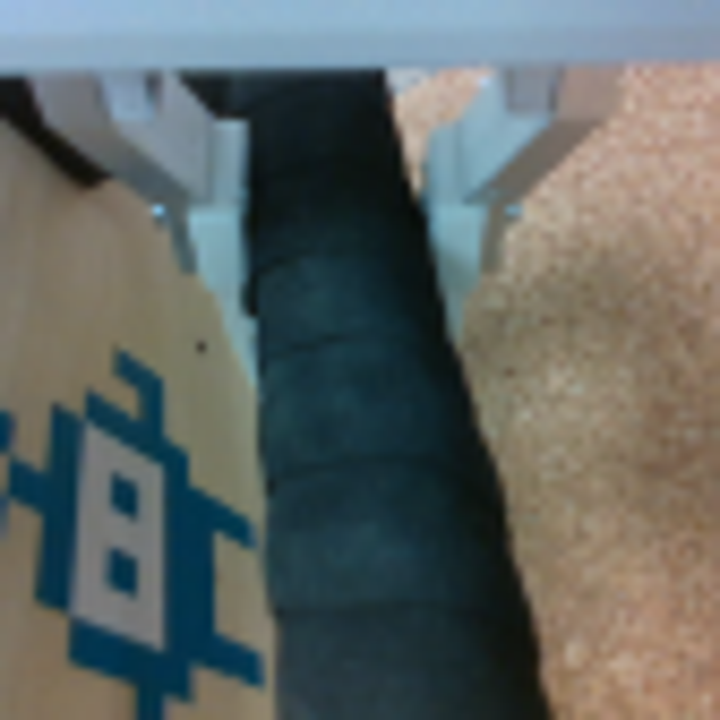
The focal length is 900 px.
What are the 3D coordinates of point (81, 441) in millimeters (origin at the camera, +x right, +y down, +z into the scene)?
(-48, 14, 152)

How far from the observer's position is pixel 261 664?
17.6 centimetres

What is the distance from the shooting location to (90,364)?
16.4 cm

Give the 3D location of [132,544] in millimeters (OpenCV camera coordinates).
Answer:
(-40, 31, 154)

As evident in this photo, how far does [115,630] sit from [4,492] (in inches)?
1.12

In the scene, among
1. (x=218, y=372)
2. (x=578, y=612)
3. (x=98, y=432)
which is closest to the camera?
(x=98, y=432)

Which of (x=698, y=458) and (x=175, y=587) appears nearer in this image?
(x=175, y=587)

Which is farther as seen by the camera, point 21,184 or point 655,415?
point 655,415

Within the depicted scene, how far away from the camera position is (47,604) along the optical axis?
0.428 feet

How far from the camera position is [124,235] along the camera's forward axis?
19.0 centimetres

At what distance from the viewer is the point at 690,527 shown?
0.243 m

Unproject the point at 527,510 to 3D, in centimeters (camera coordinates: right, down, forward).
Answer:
(4.7, 4.5, 26.9)

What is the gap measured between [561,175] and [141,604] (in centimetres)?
23.0

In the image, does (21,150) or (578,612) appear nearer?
(21,150)

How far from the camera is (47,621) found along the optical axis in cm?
12.9

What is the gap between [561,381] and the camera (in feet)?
0.934

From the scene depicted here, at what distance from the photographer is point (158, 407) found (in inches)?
6.99

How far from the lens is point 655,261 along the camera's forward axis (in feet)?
0.943

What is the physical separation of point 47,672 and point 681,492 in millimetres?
179

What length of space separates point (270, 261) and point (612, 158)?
0.659 feet

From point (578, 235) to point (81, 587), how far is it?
21.9cm

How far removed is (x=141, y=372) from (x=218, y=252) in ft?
0.131

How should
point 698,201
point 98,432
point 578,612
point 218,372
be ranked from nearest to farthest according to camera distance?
point 98,432, point 218,372, point 578,612, point 698,201
